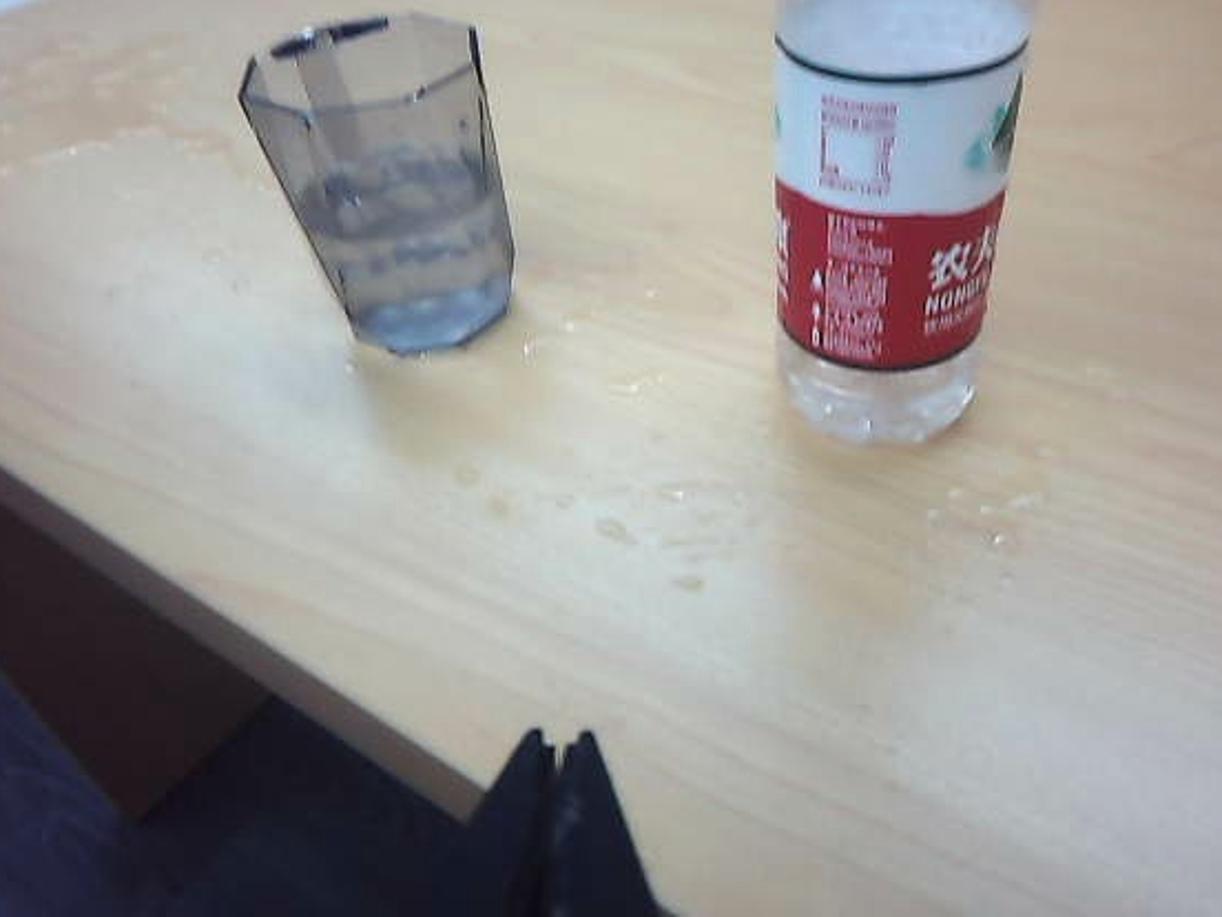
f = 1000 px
the mug width across:
73 mm
longest extent of the mug:
121 mm
range to the bottle:
244 mm
